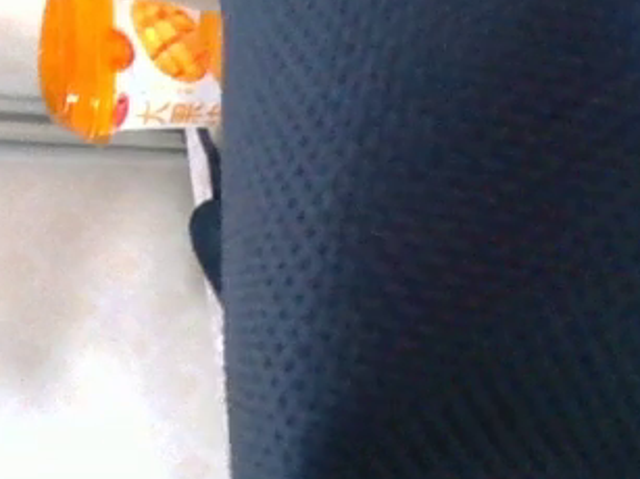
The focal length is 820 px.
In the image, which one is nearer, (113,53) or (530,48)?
(530,48)

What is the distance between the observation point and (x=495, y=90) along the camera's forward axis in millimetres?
63

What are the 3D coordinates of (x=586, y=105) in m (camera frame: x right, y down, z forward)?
(0.021, -0.011, 0.063)

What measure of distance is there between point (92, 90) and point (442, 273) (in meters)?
0.444

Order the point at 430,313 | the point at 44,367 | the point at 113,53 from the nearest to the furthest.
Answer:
the point at 430,313
the point at 113,53
the point at 44,367

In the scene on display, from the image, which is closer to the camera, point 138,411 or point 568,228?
point 568,228

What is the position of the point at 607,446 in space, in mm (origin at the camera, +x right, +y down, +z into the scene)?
(23, 17, 63)

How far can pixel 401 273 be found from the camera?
0.203 feet

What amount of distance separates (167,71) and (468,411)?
0.451m

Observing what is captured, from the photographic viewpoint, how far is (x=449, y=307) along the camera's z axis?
6.2 centimetres

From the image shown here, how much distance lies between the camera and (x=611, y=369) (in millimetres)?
63

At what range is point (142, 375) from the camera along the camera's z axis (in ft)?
2.104

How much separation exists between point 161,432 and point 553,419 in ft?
1.978

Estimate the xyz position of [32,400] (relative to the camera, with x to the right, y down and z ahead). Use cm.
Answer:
(-20.4, 11.6, 60.1)

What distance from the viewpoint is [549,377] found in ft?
0.204

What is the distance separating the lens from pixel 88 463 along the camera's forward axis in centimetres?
60.3

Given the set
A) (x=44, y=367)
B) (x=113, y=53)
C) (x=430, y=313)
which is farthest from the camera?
(x=44, y=367)

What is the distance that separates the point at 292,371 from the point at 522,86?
2.8 centimetres

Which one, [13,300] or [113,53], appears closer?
[113,53]

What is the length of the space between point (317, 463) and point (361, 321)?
1.1 centimetres

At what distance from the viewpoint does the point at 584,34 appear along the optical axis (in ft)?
0.206

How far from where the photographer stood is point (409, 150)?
6.3 cm
